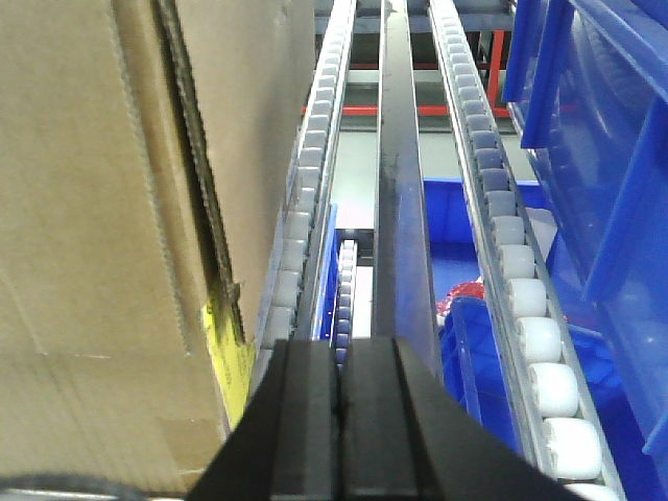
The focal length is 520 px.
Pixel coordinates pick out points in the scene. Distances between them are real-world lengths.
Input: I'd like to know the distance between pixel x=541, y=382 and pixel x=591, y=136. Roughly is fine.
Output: approx. 17 centimetres
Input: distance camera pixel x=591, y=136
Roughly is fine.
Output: approx. 35 centimetres
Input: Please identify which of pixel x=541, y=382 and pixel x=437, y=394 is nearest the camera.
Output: pixel x=437, y=394
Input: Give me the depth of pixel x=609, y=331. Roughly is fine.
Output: approx. 32 centimetres
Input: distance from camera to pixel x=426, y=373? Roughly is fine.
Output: approx. 9 centimetres
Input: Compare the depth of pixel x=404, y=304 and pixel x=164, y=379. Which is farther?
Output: pixel x=404, y=304
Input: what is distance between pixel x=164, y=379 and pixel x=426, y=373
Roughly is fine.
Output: approx. 16 centimetres
